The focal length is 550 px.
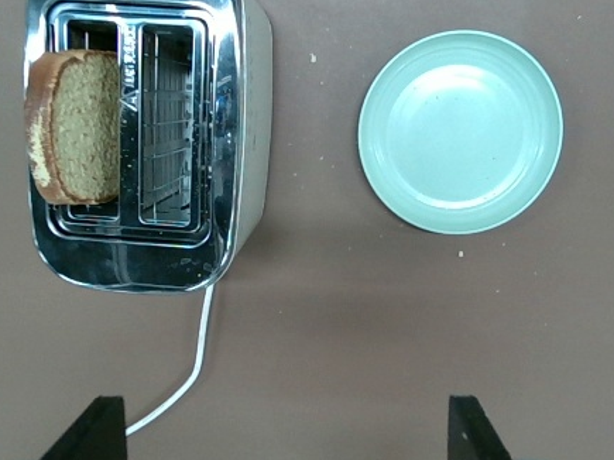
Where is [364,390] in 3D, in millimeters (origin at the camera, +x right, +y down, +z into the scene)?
(65, 177, 615)

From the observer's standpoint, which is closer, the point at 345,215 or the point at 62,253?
the point at 62,253

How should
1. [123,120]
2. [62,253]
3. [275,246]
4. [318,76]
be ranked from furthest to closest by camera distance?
[275,246] → [318,76] → [62,253] → [123,120]

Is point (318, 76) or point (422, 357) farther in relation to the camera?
point (422, 357)

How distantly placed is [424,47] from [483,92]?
2.97 inches

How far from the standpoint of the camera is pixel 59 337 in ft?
2.041

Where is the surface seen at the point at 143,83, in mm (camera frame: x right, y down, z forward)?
(-113, -101, 376)

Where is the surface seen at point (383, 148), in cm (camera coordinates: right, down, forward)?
(7.7, -8.2, 54.4)

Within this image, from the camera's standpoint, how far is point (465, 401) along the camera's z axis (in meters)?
0.145

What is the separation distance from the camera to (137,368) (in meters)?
0.625

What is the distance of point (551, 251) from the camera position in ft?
1.860

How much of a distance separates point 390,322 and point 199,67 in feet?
1.150

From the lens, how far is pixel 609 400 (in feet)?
1.972

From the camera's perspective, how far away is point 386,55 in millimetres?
532

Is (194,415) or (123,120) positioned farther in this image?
(194,415)

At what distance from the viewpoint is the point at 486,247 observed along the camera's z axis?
1.870 feet

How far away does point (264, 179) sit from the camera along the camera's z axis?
54.5 centimetres

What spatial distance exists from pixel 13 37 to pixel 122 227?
0.297m

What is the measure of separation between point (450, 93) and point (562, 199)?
0.528 feet

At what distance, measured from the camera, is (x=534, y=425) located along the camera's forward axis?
61.3 centimetres

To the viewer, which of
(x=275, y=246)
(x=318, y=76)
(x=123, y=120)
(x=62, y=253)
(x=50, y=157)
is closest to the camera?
(x=50, y=157)

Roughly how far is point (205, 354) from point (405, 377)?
0.731ft

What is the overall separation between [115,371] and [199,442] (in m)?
0.126
